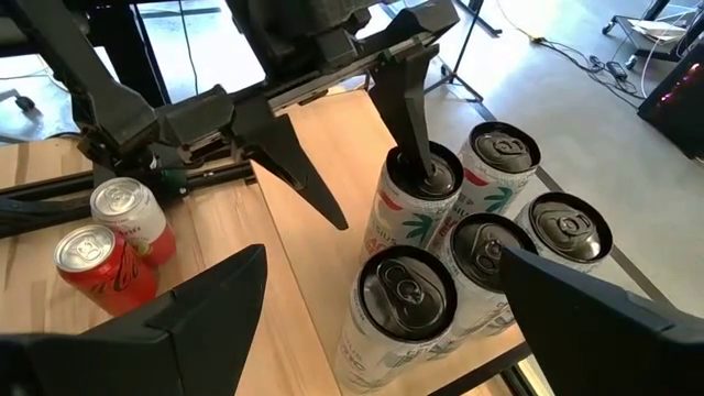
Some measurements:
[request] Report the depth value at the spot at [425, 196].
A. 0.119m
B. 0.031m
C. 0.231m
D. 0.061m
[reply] C
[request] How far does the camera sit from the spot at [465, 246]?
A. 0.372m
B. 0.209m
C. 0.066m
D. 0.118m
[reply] B
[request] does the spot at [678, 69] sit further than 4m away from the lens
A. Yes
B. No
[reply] B
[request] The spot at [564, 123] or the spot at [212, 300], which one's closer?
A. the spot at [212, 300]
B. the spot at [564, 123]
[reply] A
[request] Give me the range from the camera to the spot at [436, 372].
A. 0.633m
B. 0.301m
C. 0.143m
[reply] B
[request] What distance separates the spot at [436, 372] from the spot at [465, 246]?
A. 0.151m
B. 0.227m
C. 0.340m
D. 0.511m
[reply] A
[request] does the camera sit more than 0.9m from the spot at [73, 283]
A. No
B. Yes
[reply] A
